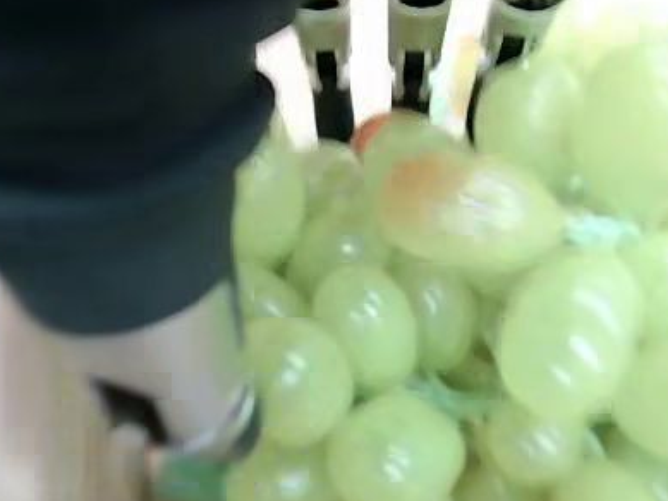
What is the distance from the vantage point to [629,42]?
0.100m

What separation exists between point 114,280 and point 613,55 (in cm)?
9.0

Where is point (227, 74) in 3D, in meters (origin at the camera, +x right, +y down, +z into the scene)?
(-0.010, -0.017, 0.052)

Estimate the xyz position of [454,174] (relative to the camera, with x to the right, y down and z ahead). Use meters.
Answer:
(0.020, -0.013, 0.089)

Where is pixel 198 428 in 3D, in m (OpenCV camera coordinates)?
(-0.019, 0.025, 0.075)

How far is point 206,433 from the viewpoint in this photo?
7.2 centimetres

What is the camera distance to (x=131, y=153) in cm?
5.3

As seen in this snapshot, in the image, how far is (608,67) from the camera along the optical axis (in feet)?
0.314

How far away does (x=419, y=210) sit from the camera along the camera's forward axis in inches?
3.53

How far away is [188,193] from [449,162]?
0.048m

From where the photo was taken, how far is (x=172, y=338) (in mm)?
68

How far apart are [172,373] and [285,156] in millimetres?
57

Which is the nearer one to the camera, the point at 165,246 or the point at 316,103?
the point at 165,246

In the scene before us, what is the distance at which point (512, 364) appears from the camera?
0.293 feet

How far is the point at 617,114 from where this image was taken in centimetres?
9.3

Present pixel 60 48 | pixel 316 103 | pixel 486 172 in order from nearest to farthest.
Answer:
1. pixel 60 48
2. pixel 486 172
3. pixel 316 103

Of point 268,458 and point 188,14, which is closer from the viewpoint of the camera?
point 188,14

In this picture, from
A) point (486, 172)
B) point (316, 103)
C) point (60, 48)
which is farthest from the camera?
point (316, 103)

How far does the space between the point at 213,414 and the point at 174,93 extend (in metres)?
0.044

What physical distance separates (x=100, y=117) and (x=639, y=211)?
0.087m

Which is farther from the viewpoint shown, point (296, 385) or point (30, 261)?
point (296, 385)

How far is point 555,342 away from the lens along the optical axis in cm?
8.5

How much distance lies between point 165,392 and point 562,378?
0.059m
